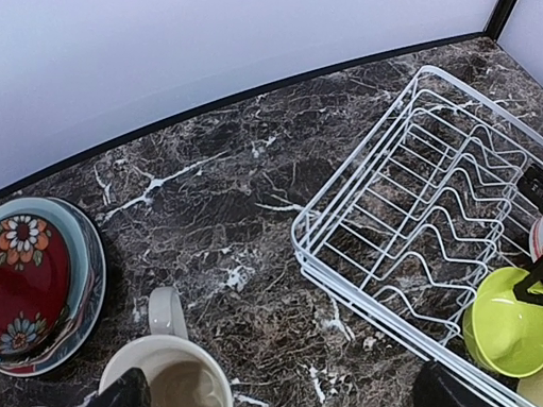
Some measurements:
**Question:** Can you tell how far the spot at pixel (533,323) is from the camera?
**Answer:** ~30.6 centimetres

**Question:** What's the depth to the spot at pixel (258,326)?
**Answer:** ~36.5 centimetres

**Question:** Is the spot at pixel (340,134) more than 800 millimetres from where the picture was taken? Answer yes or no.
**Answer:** no

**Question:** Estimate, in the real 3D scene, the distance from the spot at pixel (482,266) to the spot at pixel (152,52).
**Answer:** ~49.7 centimetres

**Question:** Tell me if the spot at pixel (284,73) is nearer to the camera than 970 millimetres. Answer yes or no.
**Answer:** yes

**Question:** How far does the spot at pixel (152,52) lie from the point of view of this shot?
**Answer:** ~42.4 centimetres

